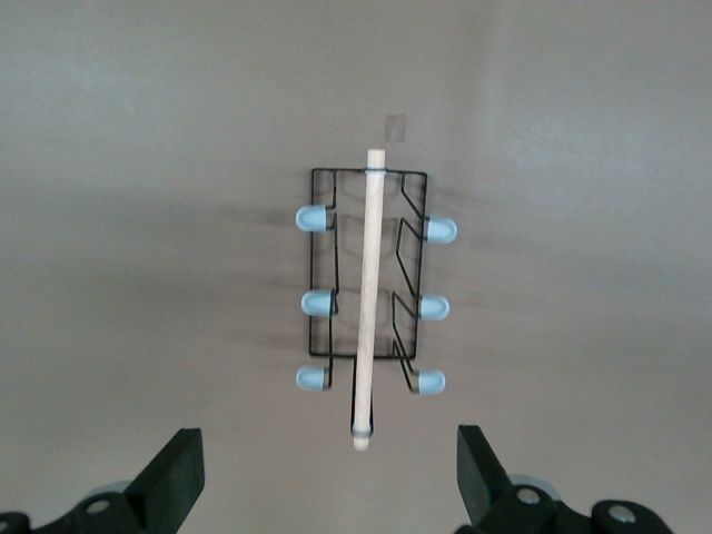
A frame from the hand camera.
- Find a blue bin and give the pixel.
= can't see any blue bin
- Is the spot at pixel [160, 513] nearer than 50 millimetres to the camera or not? (Y/N)
= N
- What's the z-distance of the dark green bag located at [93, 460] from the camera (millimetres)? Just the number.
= dark green bag not visible
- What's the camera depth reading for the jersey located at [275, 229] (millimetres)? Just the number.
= not in view
- If you measured straight from the wooden rod located at [367, 294] to the spot at pixel [417, 257] with a ruler, what would you get (millimetres)? Just the number.
= 176
- How far off is the spot at pixel [546, 389] from whoever took this picture (millimetres)? Just the number.
= 551
